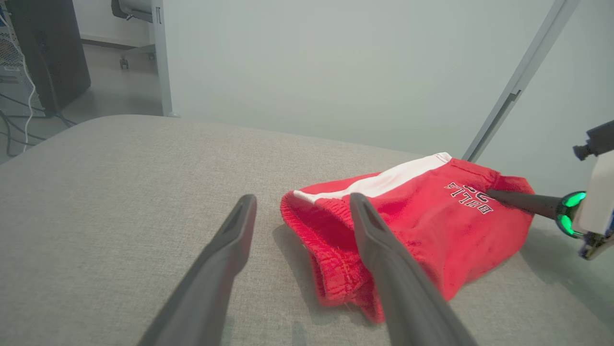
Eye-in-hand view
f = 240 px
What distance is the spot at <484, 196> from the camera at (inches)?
That's 11.2 inches.
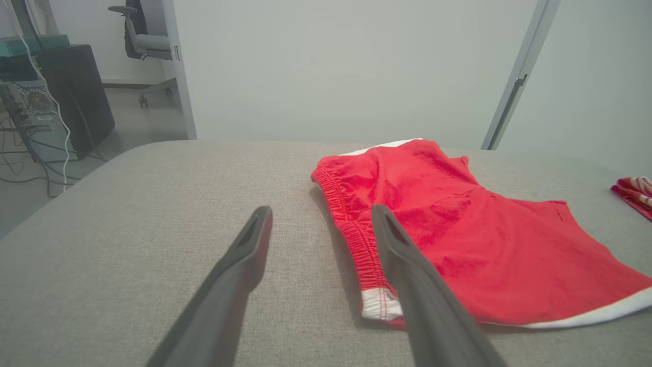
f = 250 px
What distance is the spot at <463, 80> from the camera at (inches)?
That's 29.3 inches.
